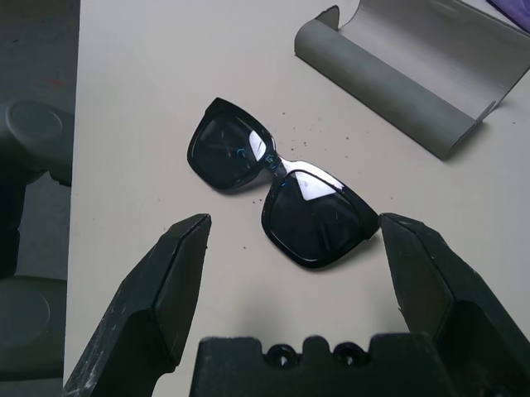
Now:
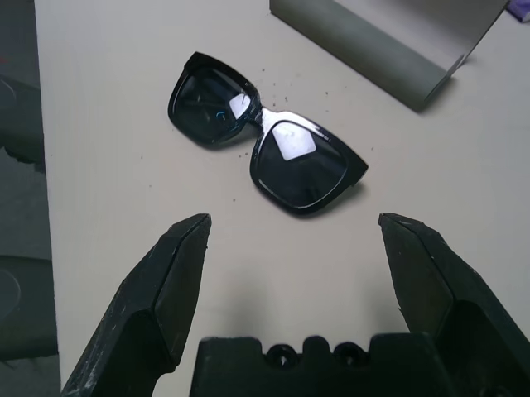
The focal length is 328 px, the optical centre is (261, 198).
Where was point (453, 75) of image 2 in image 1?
[485, 120]
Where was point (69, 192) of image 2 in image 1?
[89, 233]
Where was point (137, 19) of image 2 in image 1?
[167, 64]
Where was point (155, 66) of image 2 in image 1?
[179, 110]
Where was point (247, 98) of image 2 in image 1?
[263, 145]
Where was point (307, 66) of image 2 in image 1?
[329, 110]
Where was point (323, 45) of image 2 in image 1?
[346, 89]
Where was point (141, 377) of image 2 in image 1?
on the gripper
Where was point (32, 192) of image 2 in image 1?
hidden
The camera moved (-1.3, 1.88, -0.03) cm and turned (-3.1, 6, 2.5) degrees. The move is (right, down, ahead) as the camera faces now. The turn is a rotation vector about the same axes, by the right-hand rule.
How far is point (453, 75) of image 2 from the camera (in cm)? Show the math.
Same point in image 1: (485, 120)
Lens distortion: small
Corrected for the turn = (485, 120) rotated by (3.1, -6, -2.5) degrees = (437, 98)
Shift in y = 98 - 75 = 23 px
Pixels from centre = 98 - 198 = -100 px
Depth = (focal length × move down - pixels from centre × move ahead) / shift = (328 × 1.88 - (-100) × (-0.03)) / 23 = (616.64 - 3) / 23 = 613.64 / 23 = 26.7 cm
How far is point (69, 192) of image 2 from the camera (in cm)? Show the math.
Same point in image 1: (89, 233)
Lens distortion: small
Corrected for the turn = (89, 233) rotated by (3.1, -6, -2.5) degrees = (45, 225)
Shift in y = 225 - 192 = 33 px
Pixels from centre = 225 - 198 = 27 px
Depth = (focal length × move down - pixels from centre × move ahead) / shift = (328 × 1.88 - 27 × (-0.03)) / 33 = (616.64 - (-0.81)) / 33 = 617.45 / 33 = 18.7 cm
